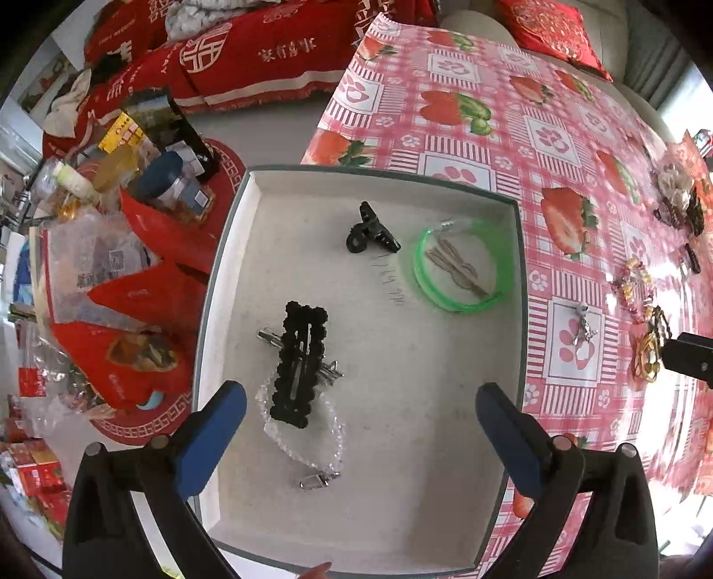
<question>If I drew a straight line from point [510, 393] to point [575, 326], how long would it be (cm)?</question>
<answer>about 10.0 centimeters</answer>
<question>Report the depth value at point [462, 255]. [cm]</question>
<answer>about 20.0 centimeters</answer>
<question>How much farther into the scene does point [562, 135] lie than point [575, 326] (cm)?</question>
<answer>about 4.6 centimeters</answer>
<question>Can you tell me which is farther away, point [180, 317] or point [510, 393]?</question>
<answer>point [180, 317]</answer>
